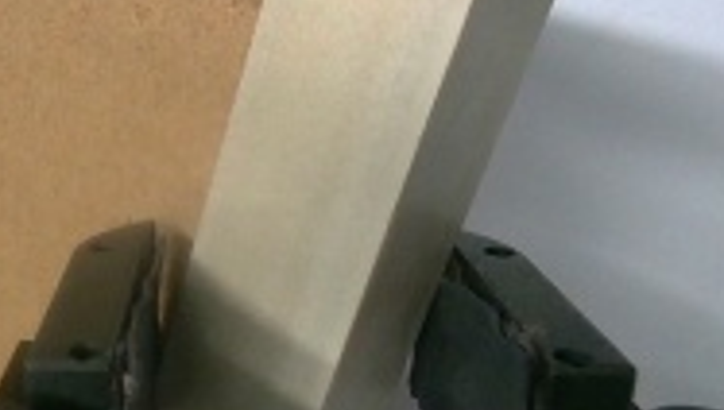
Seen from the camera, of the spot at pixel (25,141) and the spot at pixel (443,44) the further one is the spot at pixel (25,141).
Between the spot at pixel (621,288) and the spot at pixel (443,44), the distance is 114mm.
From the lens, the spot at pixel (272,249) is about 88mm away.
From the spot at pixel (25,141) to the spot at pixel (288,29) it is 65mm.
